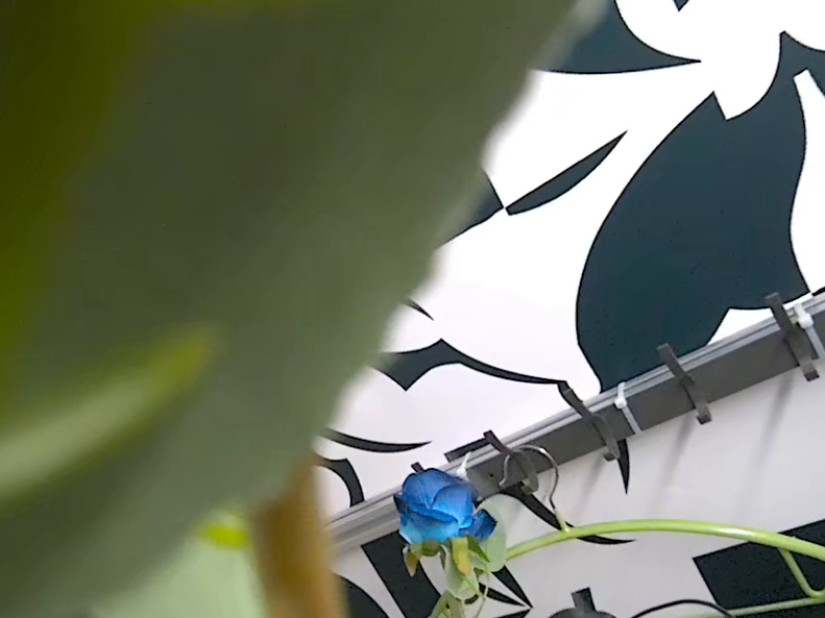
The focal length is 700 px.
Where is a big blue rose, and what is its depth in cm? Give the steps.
Position in the image: (436, 502)
Opposite edges: (398, 510), (477, 500)
Size in pixels = sqrt((477 - 398)^2 + (510 - 500)^2) = 80 px
Actual size ≈ 5.8 cm
Distance = focal length * actual size / size in pixels = 700 * 5.8 / 80 = 50.8 cm
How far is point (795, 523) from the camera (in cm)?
58.1
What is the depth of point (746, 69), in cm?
47.0
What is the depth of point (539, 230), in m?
0.560
